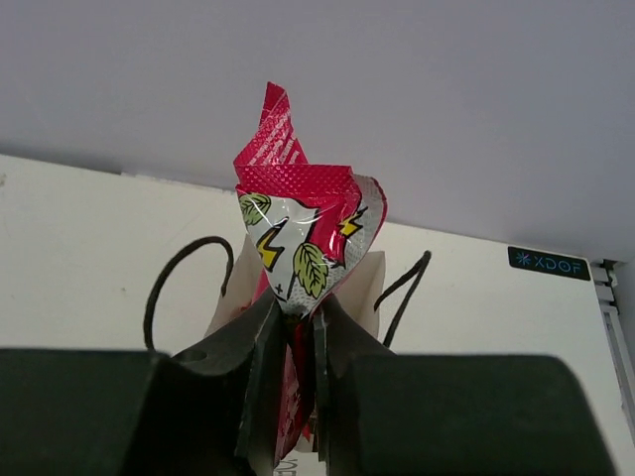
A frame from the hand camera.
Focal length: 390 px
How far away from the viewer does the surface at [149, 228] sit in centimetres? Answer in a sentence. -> I'd say 51.2 cm.
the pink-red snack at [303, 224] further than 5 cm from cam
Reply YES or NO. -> YES
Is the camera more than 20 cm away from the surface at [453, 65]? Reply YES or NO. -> YES
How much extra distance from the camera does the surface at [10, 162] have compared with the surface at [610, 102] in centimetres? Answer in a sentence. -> I'd say 21.2 cm.
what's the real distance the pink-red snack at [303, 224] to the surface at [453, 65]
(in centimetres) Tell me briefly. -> About 31.4 cm, straight-line.
